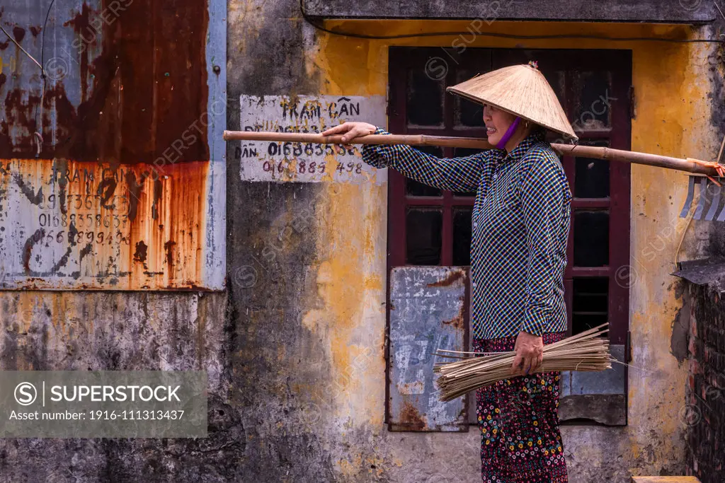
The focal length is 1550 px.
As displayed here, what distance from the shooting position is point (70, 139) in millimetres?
9555

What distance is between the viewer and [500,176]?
22.7ft

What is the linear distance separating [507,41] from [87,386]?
3.39 m

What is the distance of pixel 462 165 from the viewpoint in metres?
7.45

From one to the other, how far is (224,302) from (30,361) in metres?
1.27

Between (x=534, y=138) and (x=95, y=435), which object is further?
(x=95, y=435)

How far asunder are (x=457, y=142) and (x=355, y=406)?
2.79 m

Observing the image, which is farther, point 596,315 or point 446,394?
point 596,315

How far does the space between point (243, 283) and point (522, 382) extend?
3362mm

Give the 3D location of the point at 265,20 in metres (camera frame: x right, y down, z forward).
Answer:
(-0.60, -1.36, 9.52)

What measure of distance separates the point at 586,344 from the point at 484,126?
3.15 m

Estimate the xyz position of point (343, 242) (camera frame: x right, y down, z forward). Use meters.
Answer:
(-0.12, 0.01, 9.69)

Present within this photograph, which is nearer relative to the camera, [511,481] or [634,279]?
[511,481]

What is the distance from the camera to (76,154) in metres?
9.56

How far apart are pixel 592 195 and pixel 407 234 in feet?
3.88

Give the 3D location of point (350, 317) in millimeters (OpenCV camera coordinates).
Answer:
(-78, 479, 9687)

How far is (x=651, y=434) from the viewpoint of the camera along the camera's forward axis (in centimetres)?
970

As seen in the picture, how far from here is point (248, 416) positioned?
970 cm

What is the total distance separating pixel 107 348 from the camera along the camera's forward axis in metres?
9.66

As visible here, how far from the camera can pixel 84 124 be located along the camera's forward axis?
955 centimetres

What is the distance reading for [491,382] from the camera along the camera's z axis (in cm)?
667
